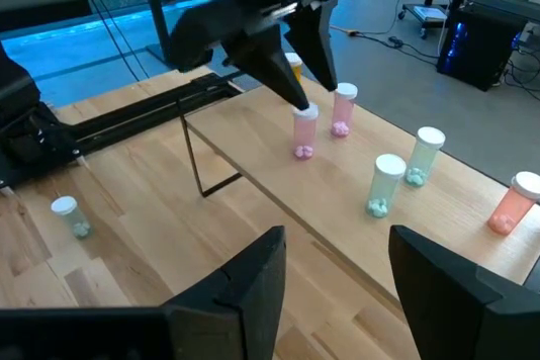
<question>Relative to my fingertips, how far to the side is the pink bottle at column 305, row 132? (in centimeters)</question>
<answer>1.8cm to the left</answer>
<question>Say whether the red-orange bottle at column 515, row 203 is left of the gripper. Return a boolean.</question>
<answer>false</answer>
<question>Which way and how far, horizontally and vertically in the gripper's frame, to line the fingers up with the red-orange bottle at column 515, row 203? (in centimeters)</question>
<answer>17.0cm to the right, 6.5cm down</answer>
